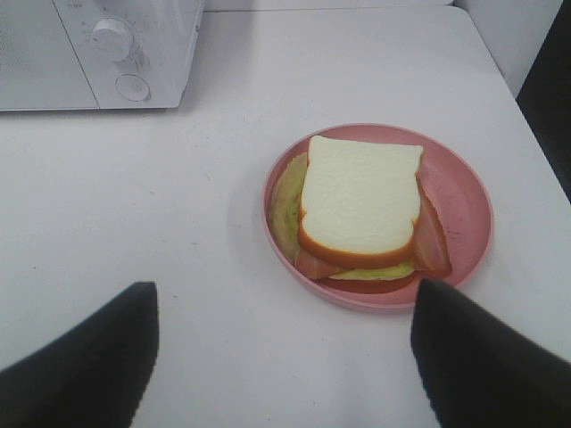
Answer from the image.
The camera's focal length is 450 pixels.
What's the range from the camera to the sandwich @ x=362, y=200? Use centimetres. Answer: Maybe 37.9 cm.
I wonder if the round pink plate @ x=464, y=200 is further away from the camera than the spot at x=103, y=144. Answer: Nope.
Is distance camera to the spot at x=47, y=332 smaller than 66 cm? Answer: Yep.
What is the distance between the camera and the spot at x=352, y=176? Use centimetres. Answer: Roughly 39.7 cm.
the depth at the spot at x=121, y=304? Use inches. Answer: It's roughly 3.9 in from the lens.
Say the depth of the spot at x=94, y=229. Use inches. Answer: Depth: 17.0 in.
